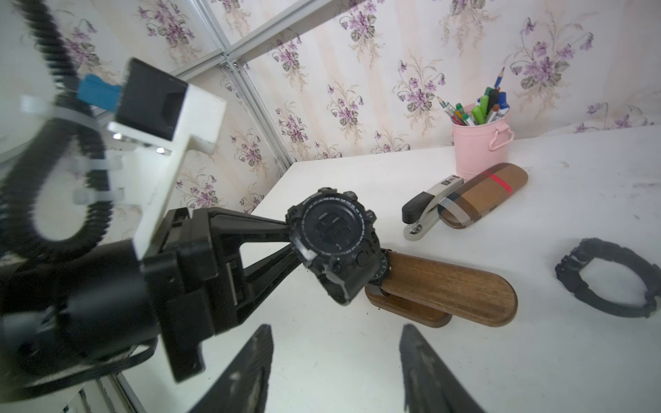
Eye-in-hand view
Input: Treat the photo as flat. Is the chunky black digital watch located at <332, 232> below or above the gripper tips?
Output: above
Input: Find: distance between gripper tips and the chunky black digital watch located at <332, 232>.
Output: 54 millimeters
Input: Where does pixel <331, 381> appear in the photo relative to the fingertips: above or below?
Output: below
